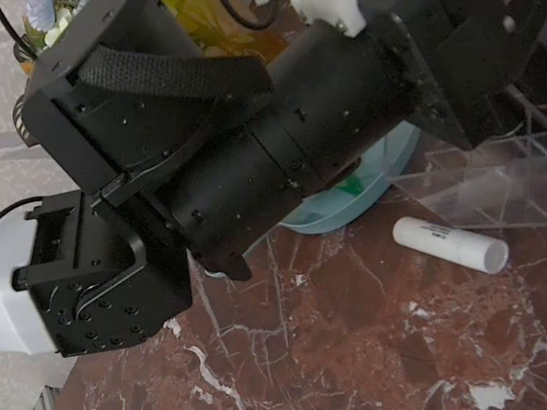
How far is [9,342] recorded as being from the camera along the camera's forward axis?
0.236 m

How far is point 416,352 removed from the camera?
0.349m

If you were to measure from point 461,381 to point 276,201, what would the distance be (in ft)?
0.547

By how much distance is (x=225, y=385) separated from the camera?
18.17 inches

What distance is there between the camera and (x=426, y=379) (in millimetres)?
337

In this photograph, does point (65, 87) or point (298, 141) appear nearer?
point (65, 87)

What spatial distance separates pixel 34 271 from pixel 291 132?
0.442ft

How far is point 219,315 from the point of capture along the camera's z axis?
0.513 m

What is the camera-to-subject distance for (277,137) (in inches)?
8.79

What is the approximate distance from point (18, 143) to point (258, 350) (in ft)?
1.615

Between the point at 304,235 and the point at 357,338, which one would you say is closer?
the point at 357,338

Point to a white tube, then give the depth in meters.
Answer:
(450, 245), 0.347 meters

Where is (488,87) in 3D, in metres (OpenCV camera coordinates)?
(0.077, -0.041, 0.228)

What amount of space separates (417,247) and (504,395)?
94 mm

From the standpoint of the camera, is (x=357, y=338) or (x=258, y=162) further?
(x=357, y=338)

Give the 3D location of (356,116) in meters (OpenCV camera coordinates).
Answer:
(0.030, -0.033, 0.227)

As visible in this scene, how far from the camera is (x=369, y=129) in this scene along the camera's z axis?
0.233 metres

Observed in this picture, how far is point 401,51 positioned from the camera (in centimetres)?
21.4
